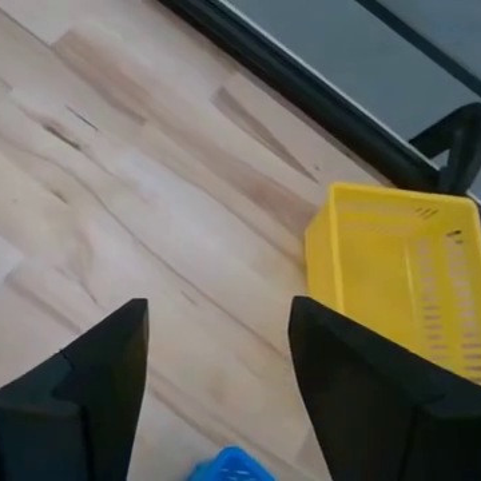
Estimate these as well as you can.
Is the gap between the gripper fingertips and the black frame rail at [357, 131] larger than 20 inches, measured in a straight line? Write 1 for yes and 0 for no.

0

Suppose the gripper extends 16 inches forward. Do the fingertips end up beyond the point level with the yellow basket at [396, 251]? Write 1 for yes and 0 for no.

1

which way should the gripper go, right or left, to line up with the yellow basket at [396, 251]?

right

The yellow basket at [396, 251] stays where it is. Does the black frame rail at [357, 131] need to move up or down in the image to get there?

down

